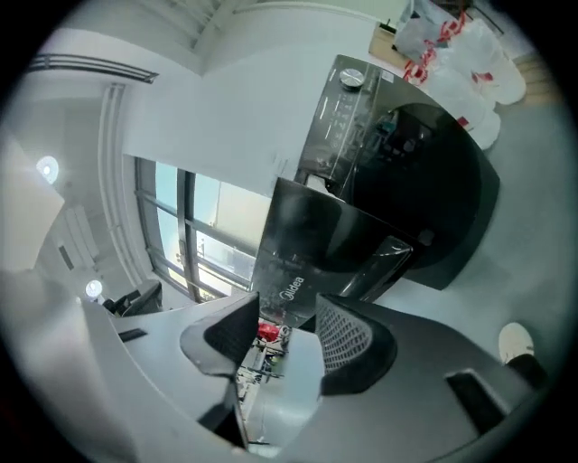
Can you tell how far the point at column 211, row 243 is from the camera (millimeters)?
2090 mm
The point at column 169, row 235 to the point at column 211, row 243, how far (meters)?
1.091 m
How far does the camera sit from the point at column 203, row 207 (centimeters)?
187.4 cm
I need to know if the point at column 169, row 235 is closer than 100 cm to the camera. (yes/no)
No
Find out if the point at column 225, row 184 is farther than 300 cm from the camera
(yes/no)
No
